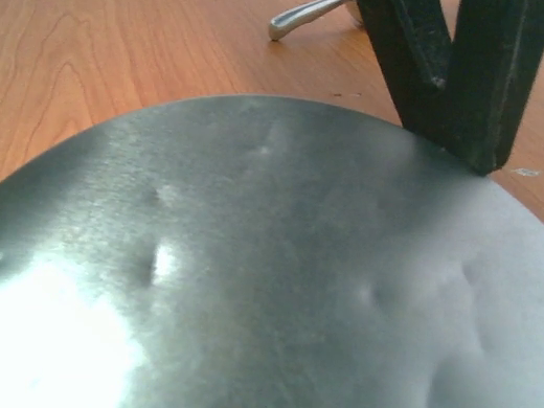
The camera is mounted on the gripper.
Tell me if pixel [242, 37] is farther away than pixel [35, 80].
yep
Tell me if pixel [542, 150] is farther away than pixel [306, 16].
nope
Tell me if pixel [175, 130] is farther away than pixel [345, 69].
nope
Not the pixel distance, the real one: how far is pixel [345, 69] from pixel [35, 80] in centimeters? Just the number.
17.9
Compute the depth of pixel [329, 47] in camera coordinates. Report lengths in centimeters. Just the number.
28.2
